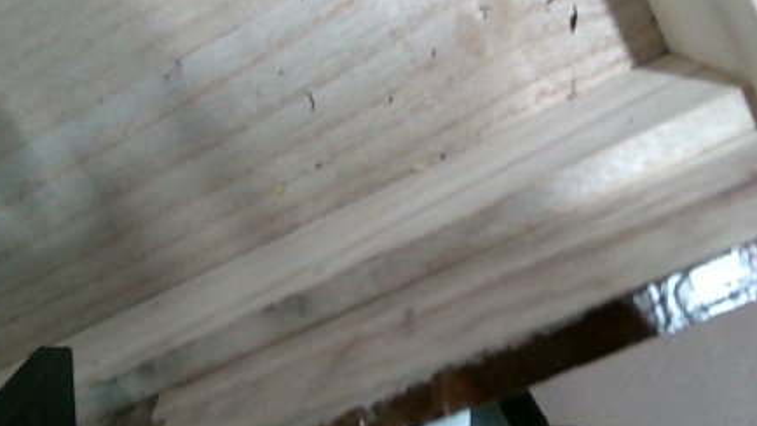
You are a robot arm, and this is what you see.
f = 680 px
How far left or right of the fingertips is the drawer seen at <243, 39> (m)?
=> left by 0.009 metres
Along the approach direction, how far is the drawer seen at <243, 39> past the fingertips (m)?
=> 0.018 metres
